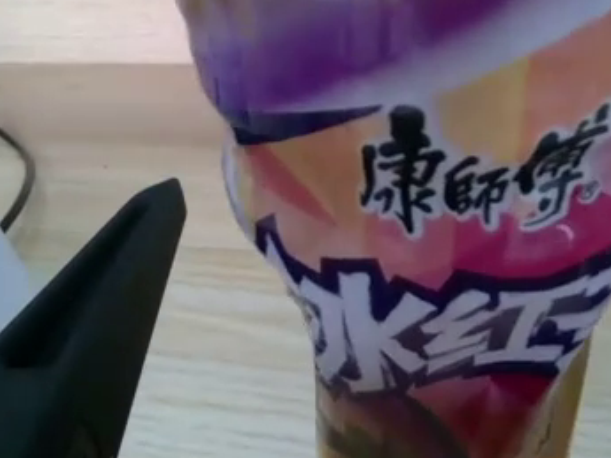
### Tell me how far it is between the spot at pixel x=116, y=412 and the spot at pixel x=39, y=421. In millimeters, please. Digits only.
21

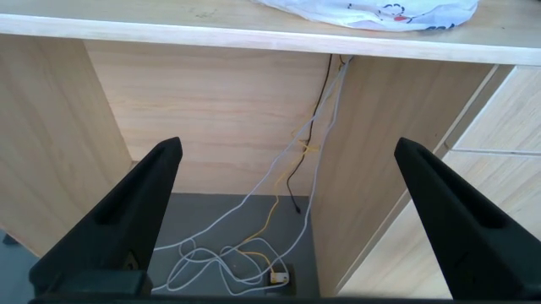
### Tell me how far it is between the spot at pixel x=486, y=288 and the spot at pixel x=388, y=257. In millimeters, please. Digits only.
674

